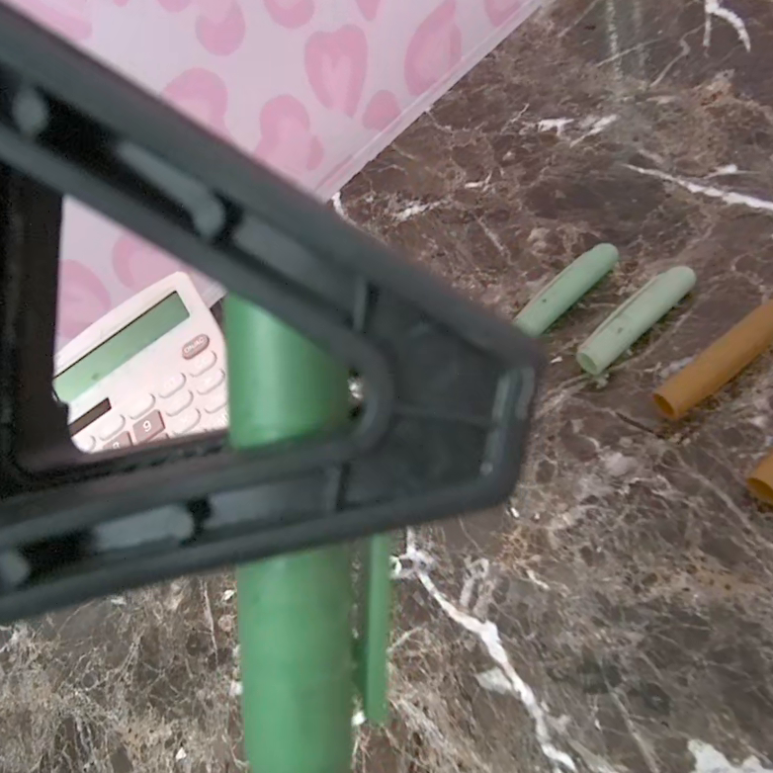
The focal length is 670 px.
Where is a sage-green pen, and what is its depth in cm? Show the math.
Location: (666, 290)
Opposite edges: (581, 368), (687, 267)
Size in pixels = √((687 − 581)² + (368 − 267)²) = 146 px
Physical size ≈ 6.2 cm
Depth = focal length × physical size / size in pixels = 670 × 6.2 / 146 = 28.5 cm
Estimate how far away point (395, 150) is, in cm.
44.4
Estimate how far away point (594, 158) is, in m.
0.364
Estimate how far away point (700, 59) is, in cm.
36.6
